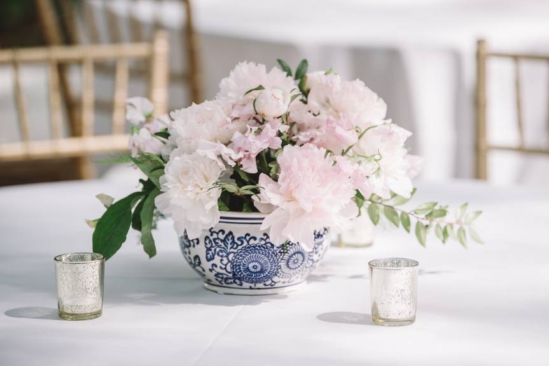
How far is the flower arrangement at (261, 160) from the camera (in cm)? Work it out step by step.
Edges: (91, 226), (478, 211)
Real size ≈ 37.6 cm
Size in pixels = √((478 - 91)² + (226 - 211)²) = 387 px
Focal length ≈ 1680 px
Distance = focal length × real size / size in pixels = 1680 × 37.6 / 387 = 163.2 cm
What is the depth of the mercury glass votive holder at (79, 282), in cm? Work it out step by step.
Edges: (79, 252), (79, 320)
Real size ≈ 6.5 cm
Size in pixels = 320 - 252 = 68 px
Distance = focal length × real size / size in pixels = 1680 × 6.5 / 68 = 160.6 cm
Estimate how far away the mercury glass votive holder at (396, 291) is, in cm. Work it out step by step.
Edges: (393, 257), (393, 326)
Real size ≈ 6.4 cm
Size in pixels = 326 - 257 = 69 px
Distance = focal length × real size / size in pixels = 1680 × 6.4 / 69 = 155.8 cm
